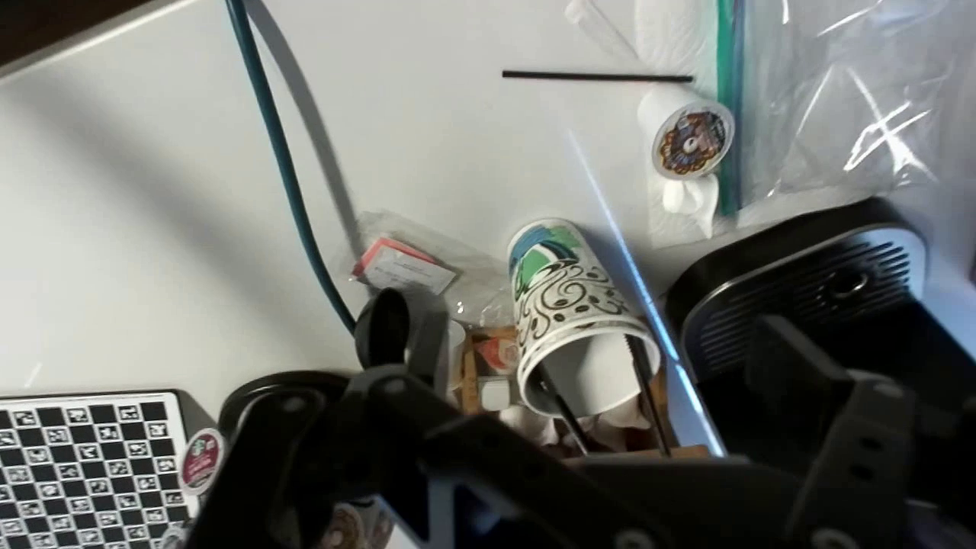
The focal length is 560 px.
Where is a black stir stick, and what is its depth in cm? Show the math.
Position in the image: (597, 76)
Opposite edges: (502, 74), (693, 79)
Span in pixels = √((693 − 502)² + (79 − 74)²) = 191 px
Real span ≈ 11.9 cm
Depth = focal length × real span / span in pixels = 560 × 11.9 / 191 = 34.9 cm
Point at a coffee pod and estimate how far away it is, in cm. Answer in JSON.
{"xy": [689, 140], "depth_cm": 32.9}
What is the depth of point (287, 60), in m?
0.313
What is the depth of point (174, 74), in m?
0.312
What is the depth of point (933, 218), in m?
0.460
